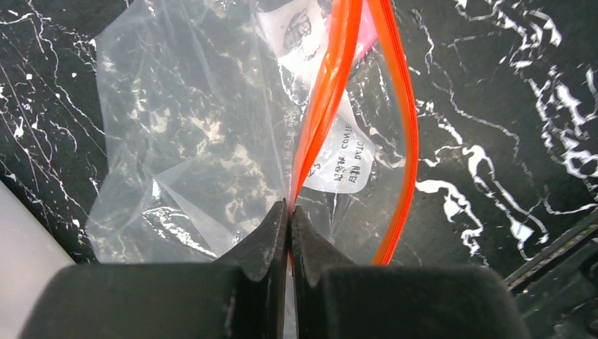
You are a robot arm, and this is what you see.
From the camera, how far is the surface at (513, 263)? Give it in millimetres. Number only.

264

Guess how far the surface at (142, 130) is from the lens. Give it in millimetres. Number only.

292

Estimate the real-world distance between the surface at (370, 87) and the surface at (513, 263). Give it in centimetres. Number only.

20

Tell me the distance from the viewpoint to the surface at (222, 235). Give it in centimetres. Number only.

29

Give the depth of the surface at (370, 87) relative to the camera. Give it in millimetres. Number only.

269

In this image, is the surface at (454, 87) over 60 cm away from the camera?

Nope.

